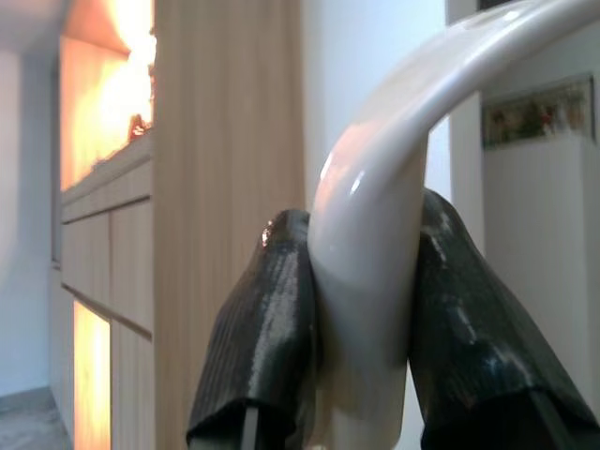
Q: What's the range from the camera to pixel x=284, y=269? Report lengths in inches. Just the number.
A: 2.5
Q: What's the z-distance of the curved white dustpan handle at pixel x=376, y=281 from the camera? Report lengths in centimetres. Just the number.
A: 6.4
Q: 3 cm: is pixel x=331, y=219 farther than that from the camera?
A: Yes
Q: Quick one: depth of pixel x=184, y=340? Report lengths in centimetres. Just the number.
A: 84.7
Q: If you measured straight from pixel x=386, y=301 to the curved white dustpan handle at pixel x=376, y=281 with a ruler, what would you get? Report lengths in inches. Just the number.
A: 0.2
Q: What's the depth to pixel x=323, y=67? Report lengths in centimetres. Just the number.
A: 89.3
